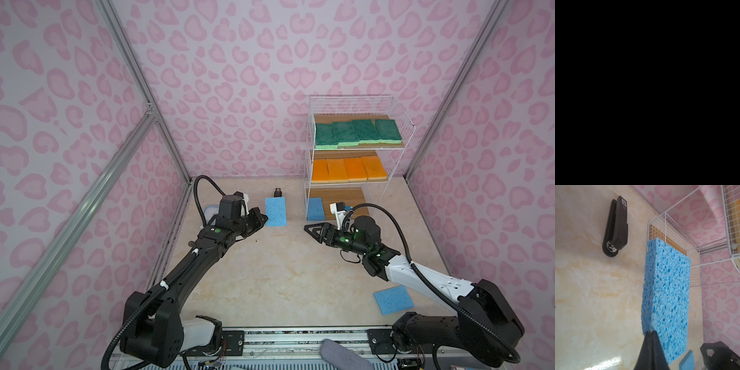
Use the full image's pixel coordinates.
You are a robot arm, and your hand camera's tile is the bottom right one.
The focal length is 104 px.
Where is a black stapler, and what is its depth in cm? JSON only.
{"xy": [617, 226], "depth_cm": 24.4}
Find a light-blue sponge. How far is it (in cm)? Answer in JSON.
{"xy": [666, 289], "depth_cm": 10.8}
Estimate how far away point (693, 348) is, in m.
0.559
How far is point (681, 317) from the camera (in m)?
0.124
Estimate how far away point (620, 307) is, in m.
0.282
